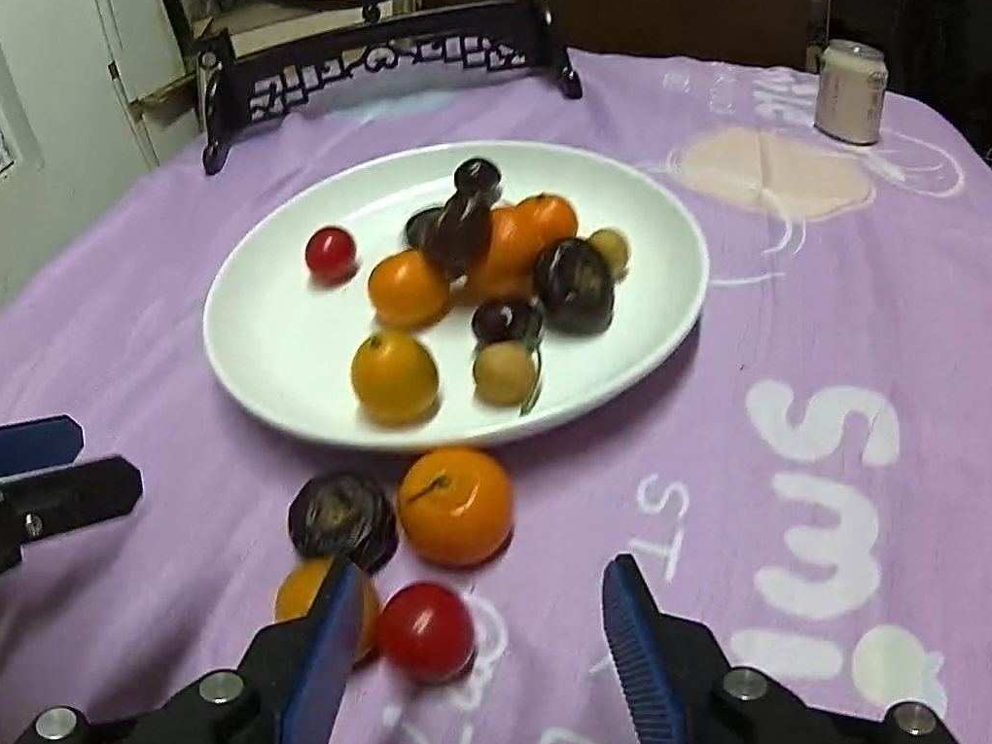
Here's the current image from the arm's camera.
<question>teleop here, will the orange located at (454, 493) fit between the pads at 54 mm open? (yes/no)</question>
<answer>Yes.</answer>
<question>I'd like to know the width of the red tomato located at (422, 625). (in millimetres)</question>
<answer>32 mm.</answer>
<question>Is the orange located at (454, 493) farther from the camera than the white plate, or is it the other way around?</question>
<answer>The white plate.</answer>
